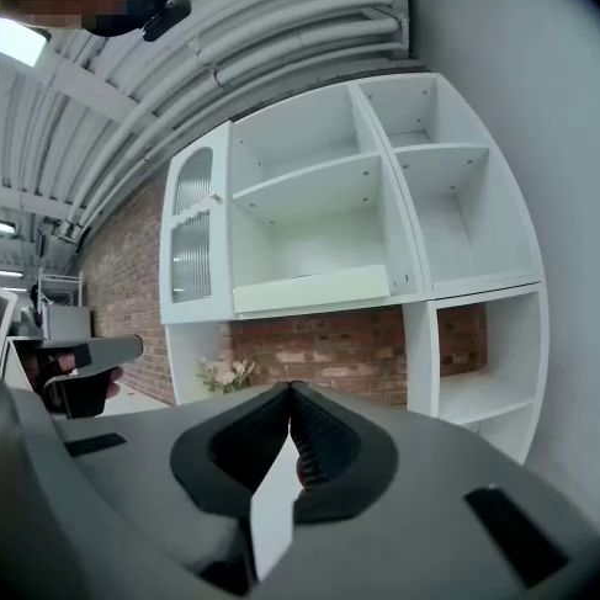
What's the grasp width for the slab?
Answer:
Roughly 5.8 cm.
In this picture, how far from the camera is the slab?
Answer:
It's about 34.5 cm away.
